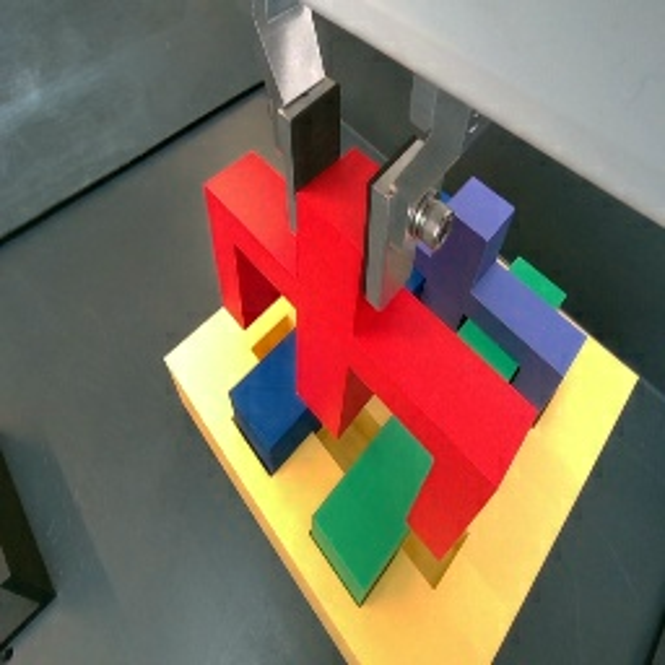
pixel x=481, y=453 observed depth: 5.4 in
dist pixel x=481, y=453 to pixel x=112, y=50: 18.6 in
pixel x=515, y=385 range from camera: 10.1 in
